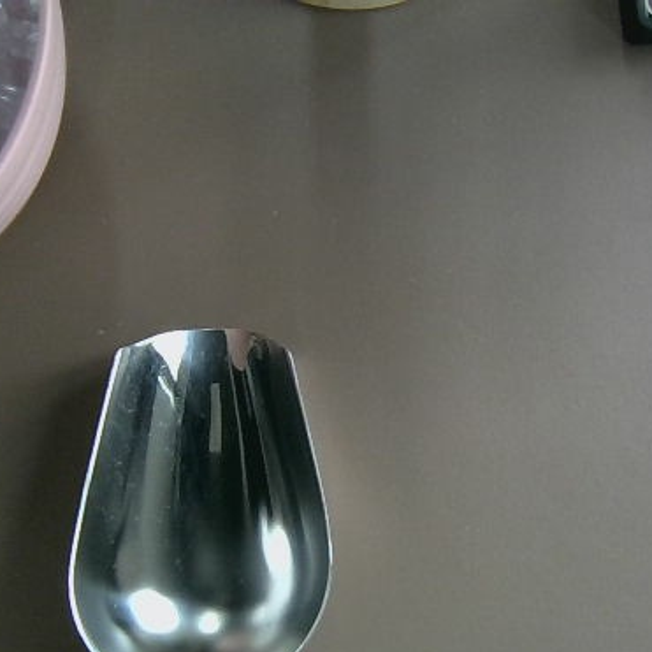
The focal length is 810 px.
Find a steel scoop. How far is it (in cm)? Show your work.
Location: (199, 526)
Endpoints: (68, 560), (323, 606)
Size in the image = √((323 - 68)² + (606 - 560)²) = 259 px
Physical size ≈ 9.8 cm
Distance from the camera = focal length · physical size / size in the image = 810 · 9.8 / 259 = 30.6 cm
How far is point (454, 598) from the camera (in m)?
0.360
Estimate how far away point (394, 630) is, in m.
0.357
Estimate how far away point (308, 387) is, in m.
0.356
